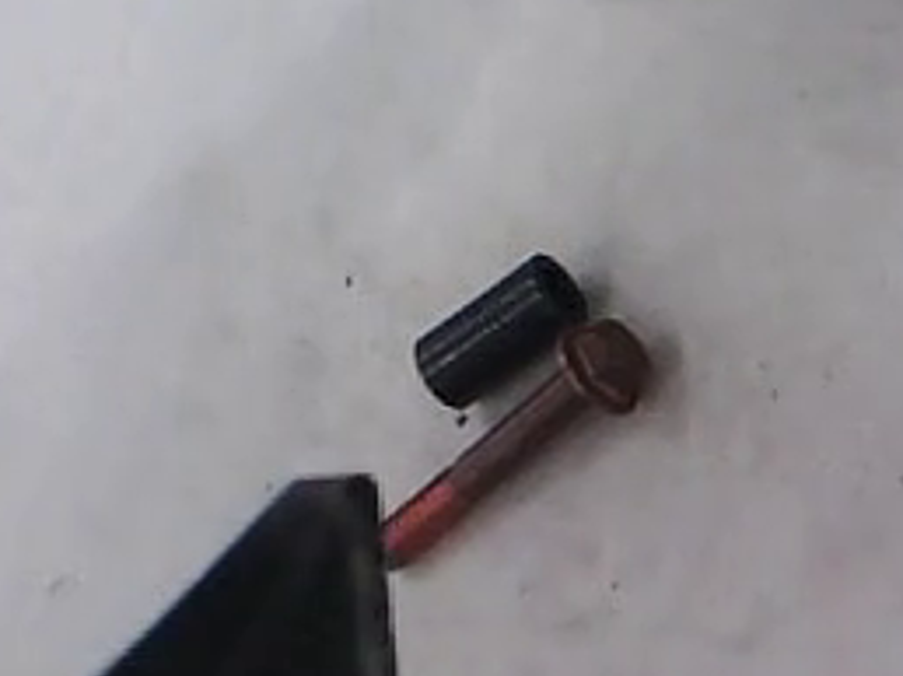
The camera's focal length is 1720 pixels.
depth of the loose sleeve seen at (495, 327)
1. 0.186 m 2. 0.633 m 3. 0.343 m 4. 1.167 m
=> 3
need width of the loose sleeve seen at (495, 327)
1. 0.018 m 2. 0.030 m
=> 1
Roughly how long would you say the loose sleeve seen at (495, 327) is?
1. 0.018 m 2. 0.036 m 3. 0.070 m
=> 2
